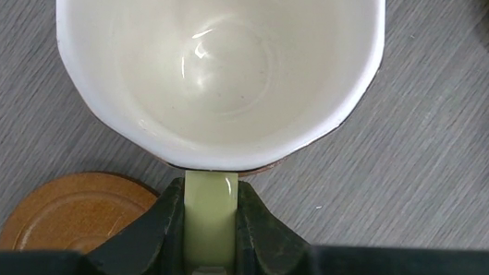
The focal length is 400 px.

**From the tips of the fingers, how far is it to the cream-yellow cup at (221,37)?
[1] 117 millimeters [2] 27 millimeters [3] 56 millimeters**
3

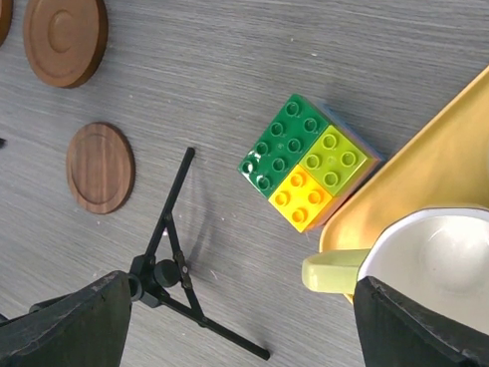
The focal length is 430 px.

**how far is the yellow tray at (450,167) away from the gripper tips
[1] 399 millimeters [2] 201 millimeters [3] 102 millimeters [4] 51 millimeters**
2

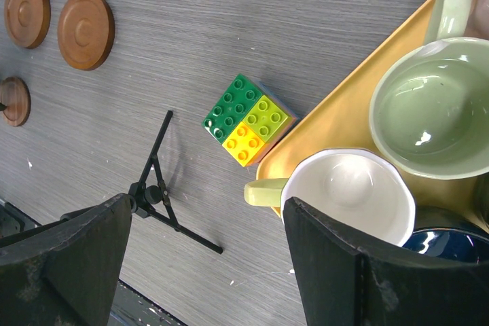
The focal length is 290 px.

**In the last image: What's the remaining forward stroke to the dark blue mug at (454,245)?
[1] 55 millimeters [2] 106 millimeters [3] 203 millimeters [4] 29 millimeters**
4

